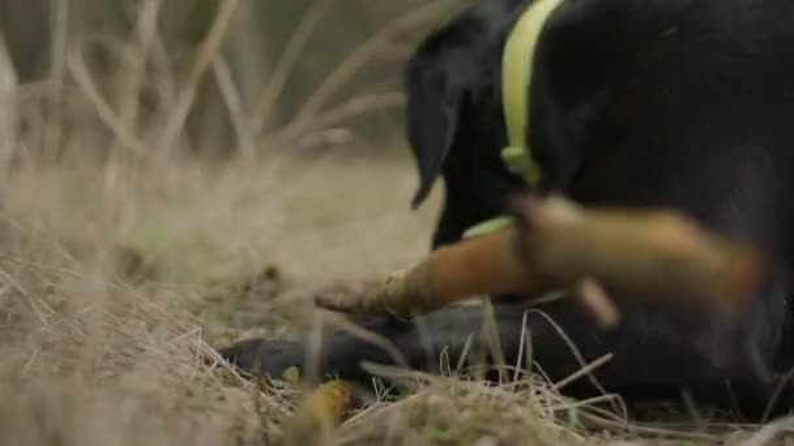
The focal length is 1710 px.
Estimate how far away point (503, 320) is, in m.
1.62
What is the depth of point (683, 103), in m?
1.61
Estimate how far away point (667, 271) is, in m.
1.13
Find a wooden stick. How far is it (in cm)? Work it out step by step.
Location: (576, 260)
Edges: (317, 299), (756, 252)
Size in pixels = √((756 − 317)² + (299 − 252)²) = 442 px
Real size ≈ 30.0 cm
Depth = focal length × real size / size in pixels = 1710 × 30.0 / 442 = 116.1 cm
